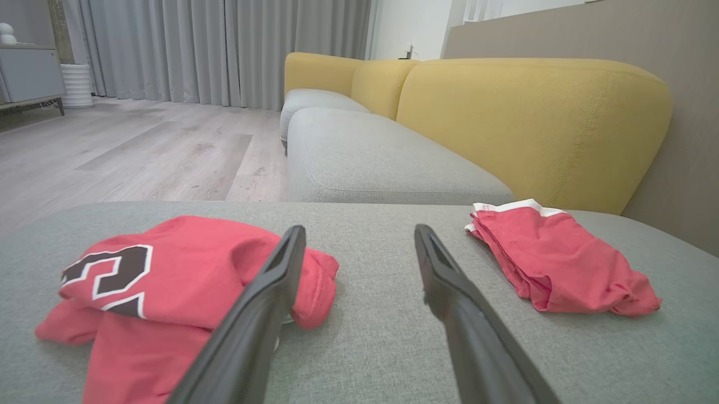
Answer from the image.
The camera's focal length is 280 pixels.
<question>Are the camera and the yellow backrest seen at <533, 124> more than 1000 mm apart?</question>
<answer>no</answer>
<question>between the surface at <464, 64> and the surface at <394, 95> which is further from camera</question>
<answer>surface at <394, 95></answer>
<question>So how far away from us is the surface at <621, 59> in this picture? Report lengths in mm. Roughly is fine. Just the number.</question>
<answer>772</answer>
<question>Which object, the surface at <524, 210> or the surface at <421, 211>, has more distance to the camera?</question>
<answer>surface at <421, 211></answer>
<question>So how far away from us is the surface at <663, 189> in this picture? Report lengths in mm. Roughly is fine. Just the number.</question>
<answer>675</answer>
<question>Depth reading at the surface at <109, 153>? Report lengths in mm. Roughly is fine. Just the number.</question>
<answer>1454</answer>
